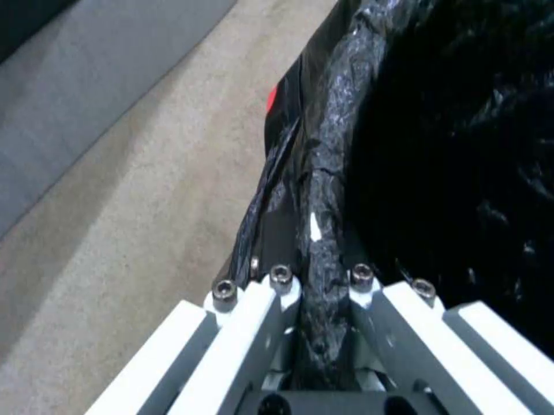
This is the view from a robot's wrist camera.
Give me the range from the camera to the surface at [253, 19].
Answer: 0.719 m
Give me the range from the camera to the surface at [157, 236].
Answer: 0.455 m
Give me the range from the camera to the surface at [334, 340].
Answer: 0.089 m
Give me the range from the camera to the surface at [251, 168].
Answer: 0.517 m
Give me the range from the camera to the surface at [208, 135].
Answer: 0.548 m
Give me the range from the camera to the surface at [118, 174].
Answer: 0.504 m
